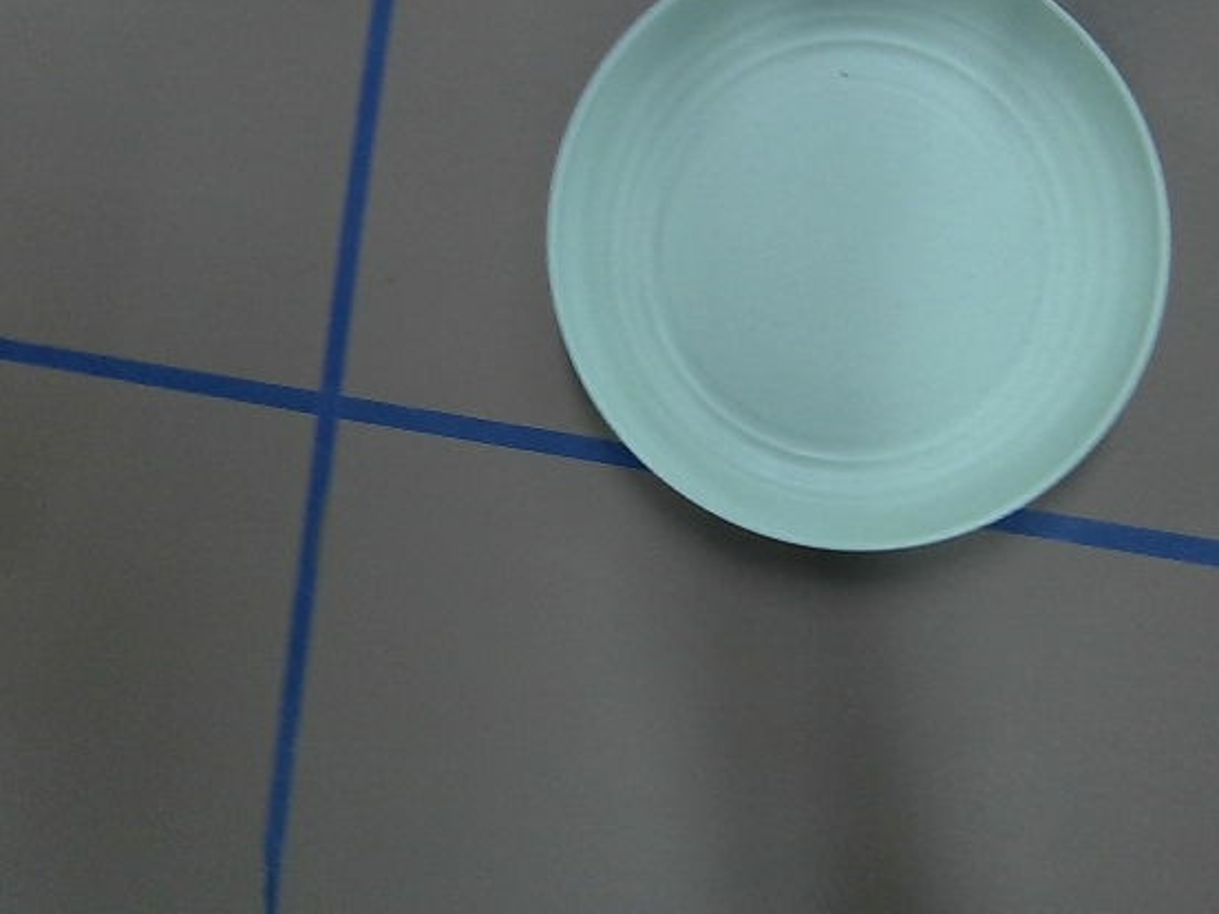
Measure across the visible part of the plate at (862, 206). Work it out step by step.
Actual size: about 23.7 cm
Edge pixels: (548, 240), (1167, 240)
Size in the image = 1167 - 548 = 619 px
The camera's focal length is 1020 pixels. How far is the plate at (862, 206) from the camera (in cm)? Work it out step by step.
Distance from the camera = focal length * actual size / size in the image = 1020 * 23.7 / 619 = 39.1 cm
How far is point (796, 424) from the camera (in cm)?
40.4
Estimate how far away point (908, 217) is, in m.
0.407
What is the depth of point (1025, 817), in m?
0.403
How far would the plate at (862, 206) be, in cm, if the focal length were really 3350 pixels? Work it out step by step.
Distance from the camera = focal length * actual size / size in the image = 3350 * 23.7 / 619 = 128.3 cm
